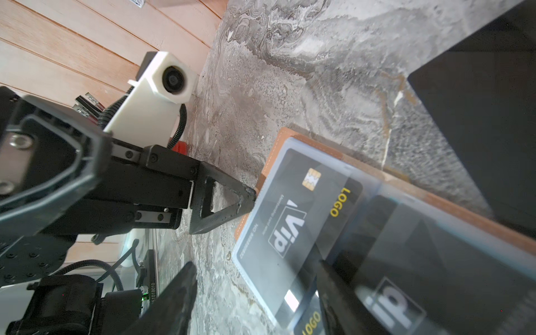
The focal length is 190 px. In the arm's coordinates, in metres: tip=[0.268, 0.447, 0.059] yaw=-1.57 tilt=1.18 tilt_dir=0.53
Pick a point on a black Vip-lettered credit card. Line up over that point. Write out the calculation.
Black Vip-lettered credit card: pixel (289, 220)
Where the gripper would land: (286, 270)
Error right in the picture ≈ 0.005 m
Error up in the picture ≈ 0.026 m
Picture right, in the arm's axes = (cos(yaw), sin(yaw)) = (cos(-1.57), sin(-1.57)) = (0.001, -1.000)
Picture up, in the arm's axes = (-sin(yaw), cos(yaw)) = (1.000, 0.001)
Move = error right * picture right + error up * picture up = 0.005 * (0.001, -1.000) + 0.026 * (1.000, 0.001) = (0.026, -0.005) m
New position = tip + move = (0.268, 0.447) + (0.026, -0.005) = (0.294, 0.442) m
Distance to move = sqrt(0.026^2 + (-0.005)^2) = 0.026 m
Already lined up (within 0.02 m)? 0.026 >= 0.02, so no
